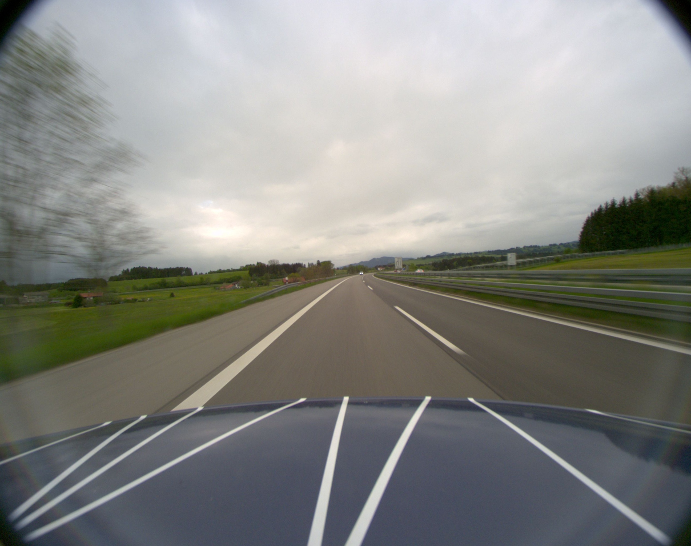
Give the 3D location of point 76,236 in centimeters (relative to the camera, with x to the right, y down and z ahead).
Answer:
(-1175, -171, 1056)

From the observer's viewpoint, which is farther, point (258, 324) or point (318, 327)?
point (258, 324)

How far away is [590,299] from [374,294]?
1112 cm

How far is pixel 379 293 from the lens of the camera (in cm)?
1765

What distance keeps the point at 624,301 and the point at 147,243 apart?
1831 centimetres

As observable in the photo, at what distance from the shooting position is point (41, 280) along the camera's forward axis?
26.1 ft

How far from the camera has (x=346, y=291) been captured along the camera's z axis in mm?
20938

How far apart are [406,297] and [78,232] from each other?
15.6 metres

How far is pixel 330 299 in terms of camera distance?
1524 centimetres

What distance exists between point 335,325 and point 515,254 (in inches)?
1749

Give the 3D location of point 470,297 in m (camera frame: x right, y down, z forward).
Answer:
(6.47, 1.16, 12.71)

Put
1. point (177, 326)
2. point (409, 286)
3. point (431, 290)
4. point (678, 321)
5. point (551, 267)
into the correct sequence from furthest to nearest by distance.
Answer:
point (551, 267) → point (409, 286) → point (431, 290) → point (177, 326) → point (678, 321)

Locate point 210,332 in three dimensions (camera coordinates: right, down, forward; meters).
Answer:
(-4.03, 1.69, 7.17)

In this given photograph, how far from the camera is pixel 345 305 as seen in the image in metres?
11.7

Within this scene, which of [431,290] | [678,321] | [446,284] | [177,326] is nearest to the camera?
[678,321]

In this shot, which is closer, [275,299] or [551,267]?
[275,299]

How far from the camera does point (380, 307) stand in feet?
35.6

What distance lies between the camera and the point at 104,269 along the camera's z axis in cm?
1094

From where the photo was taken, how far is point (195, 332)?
729cm

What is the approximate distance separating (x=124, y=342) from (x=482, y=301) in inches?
515

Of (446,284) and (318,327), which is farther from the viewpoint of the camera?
(446,284)

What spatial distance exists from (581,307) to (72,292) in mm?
17135

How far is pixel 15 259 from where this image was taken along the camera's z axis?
698 centimetres
